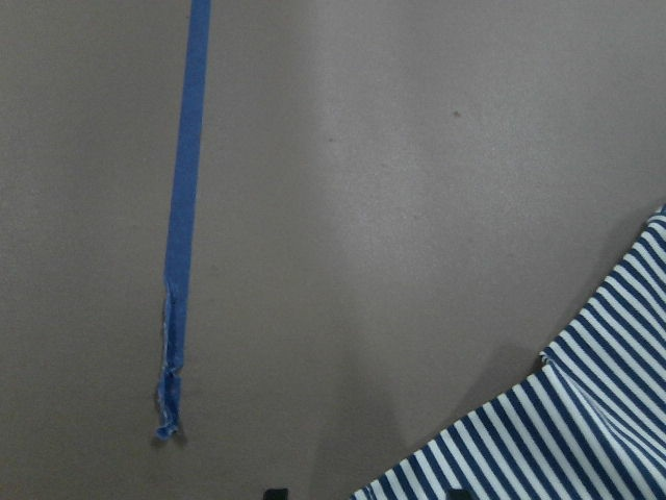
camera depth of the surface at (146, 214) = 19.8 centimeters
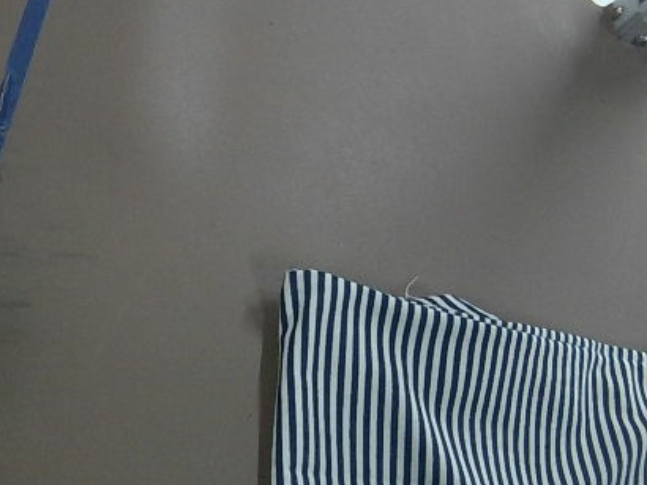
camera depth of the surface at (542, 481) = 36.3 centimeters
